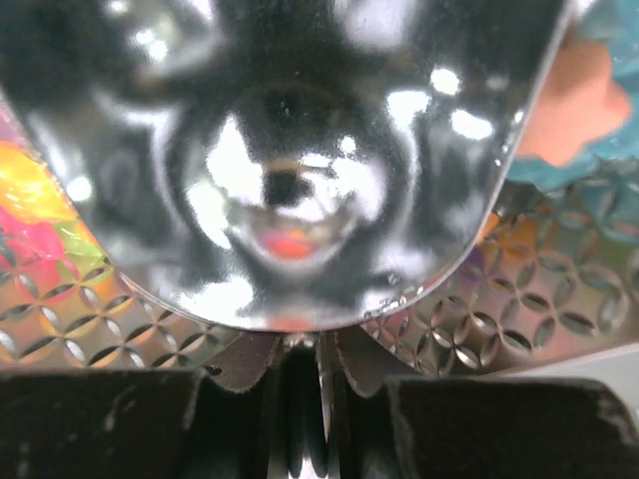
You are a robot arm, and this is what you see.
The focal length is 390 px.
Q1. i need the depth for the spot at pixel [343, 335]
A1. 9.7 cm

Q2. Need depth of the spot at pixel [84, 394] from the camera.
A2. 3.3 cm

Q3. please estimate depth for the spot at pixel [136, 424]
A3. 3.5 cm

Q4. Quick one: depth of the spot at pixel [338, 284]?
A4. 9.2 cm

